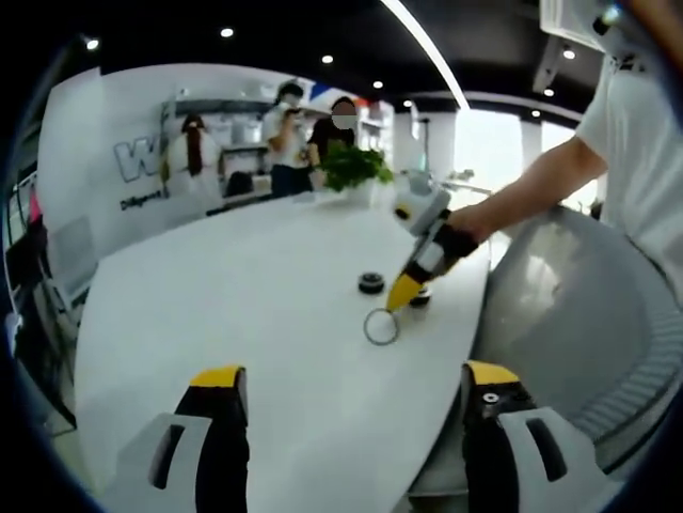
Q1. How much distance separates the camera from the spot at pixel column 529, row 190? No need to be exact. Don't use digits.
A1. twenty-four centimetres

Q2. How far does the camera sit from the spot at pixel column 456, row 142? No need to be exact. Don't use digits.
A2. four hundred forty-one centimetres

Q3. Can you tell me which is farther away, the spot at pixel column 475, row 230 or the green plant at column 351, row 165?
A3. the green plant at column 351, row 165

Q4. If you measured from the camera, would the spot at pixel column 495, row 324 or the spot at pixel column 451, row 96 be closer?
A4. the spot at pixel column 495, row 324

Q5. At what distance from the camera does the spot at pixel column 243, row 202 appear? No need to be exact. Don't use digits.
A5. two hundred fifty-seven centimetres

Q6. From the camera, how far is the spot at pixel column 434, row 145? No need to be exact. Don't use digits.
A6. four hundred seventy-five centimetres

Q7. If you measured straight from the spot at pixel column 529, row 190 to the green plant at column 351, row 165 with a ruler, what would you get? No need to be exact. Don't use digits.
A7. eighty centimetres

